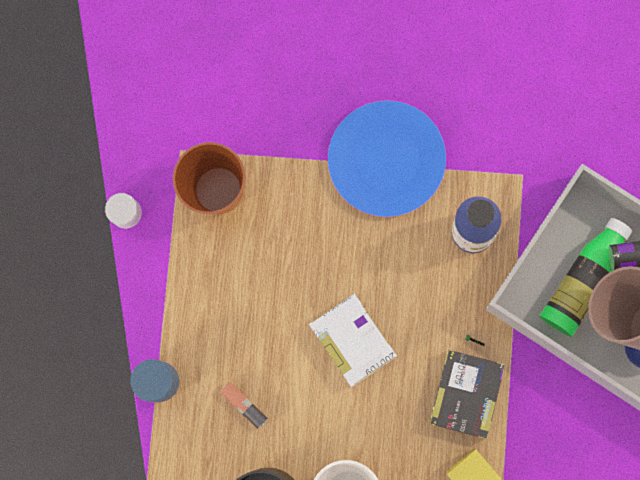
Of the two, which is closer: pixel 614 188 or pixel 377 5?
pixel 614 188

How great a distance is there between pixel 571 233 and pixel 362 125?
0.29m

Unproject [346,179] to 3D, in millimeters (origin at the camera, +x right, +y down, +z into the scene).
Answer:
(33, -75, 1620)

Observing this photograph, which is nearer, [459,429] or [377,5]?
[459,429]

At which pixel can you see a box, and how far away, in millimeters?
(467, 394), 1558 millimeters

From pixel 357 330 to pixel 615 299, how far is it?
0.31 m

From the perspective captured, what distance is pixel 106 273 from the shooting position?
2468mm

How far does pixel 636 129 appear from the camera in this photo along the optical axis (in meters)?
1.62

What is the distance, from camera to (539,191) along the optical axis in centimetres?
161.6

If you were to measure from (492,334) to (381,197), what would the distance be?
217 mm

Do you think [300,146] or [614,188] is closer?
[614,188]

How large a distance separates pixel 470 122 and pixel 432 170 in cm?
8.0

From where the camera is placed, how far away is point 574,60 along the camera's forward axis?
1636 millimetres

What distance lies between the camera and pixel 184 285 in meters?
1.63

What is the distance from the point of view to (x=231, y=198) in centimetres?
163.3

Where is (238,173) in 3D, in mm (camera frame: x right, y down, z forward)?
(-100, -82, 1605)

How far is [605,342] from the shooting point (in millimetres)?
1582

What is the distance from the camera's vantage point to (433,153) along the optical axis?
1.62m
